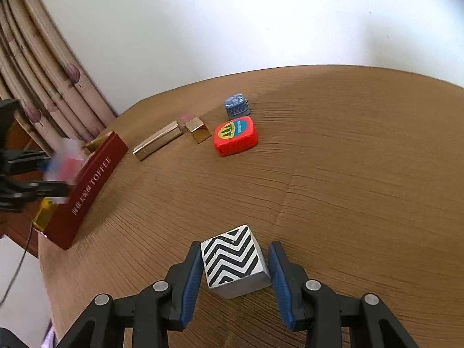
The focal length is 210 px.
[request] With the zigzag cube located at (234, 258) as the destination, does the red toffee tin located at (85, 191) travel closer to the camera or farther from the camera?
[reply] closer
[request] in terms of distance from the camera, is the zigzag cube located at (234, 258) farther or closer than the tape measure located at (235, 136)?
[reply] closer
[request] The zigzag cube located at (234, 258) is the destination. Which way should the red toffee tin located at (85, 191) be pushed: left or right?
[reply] right
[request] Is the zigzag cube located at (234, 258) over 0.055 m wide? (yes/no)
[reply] no
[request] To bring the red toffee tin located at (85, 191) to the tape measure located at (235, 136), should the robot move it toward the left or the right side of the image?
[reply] right
